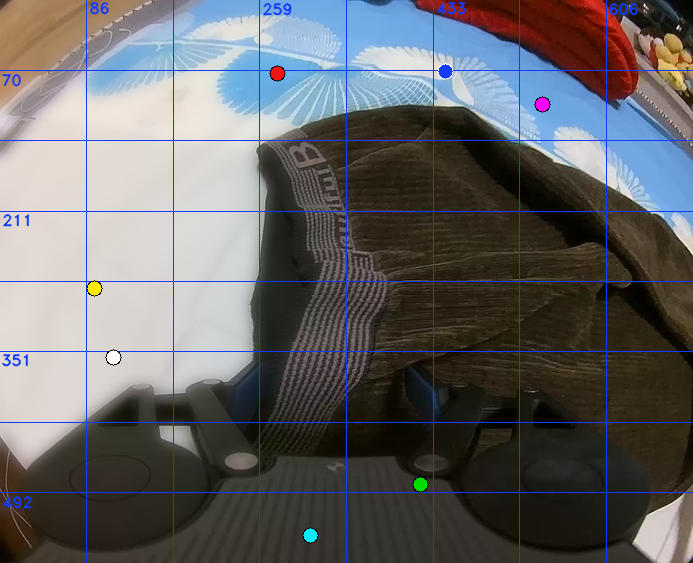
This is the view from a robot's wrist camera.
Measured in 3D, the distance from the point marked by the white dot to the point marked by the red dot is 0.37m.
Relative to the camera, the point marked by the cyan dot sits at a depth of 0.04m.
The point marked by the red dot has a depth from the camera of 0.34m.
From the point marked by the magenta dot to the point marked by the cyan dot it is 0.62m.
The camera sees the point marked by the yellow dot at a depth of 0.21m.
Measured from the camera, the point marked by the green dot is 0.05m away.
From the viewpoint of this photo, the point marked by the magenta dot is 0.40m away.
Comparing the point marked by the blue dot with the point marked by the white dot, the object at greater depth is the point marked by the blue dot.
